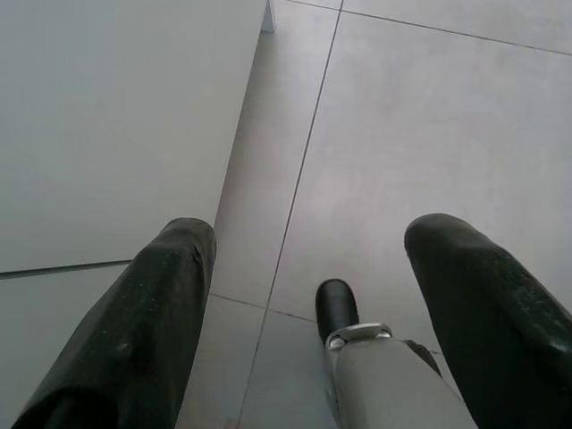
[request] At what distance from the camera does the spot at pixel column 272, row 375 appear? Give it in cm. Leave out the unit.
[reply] 63.1
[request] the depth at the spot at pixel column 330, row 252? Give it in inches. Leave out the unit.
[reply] 25.4
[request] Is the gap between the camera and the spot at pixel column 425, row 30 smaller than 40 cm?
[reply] no
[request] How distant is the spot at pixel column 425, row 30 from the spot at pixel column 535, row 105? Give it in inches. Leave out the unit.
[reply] 9.4
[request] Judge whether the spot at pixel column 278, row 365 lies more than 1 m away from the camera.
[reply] no
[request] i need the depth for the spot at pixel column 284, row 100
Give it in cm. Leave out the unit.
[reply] 67.1
